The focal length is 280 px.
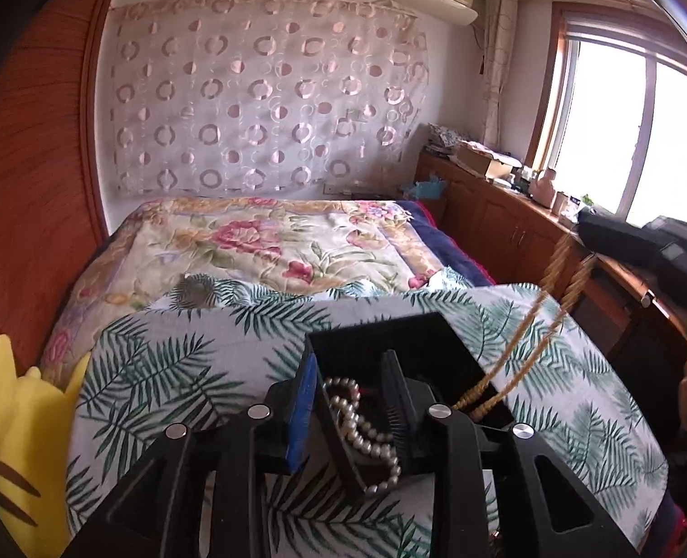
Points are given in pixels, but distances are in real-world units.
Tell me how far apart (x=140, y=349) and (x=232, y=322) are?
4.25 inches

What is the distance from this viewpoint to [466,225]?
168.7 centimetres

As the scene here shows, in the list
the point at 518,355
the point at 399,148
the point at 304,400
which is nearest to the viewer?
the point at 304,400

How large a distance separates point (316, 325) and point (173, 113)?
189.0cm

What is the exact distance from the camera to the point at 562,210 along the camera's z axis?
3.851 ft

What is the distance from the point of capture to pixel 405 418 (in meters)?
0.076

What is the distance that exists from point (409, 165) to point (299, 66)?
3.790 feet

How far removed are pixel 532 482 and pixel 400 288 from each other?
824 mm

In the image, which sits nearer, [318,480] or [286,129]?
[318,480]

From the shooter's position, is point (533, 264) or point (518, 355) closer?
point (518, 355)

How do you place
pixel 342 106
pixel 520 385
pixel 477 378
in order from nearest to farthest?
pixel 477 378 → pixel 520 385 → pixel 342 106

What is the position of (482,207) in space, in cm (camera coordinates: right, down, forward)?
(85.7, -45.3, 153.7)

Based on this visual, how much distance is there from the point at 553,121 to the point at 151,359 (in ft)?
7.580

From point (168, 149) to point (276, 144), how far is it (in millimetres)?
770

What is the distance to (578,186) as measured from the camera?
3.831 feet

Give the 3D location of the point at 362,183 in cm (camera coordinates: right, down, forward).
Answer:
(14.5, -73.1, 205.8)

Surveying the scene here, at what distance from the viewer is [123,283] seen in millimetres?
606

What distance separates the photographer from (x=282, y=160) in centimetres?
180.9

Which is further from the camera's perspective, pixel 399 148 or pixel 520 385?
pixel 399 148

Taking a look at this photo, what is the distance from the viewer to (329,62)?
145.5 centimetres

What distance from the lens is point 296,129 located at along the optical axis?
170.3cm

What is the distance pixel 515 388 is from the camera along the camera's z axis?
24.6cm

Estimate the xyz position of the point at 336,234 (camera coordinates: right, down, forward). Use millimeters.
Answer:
(-26, -178, 1103)
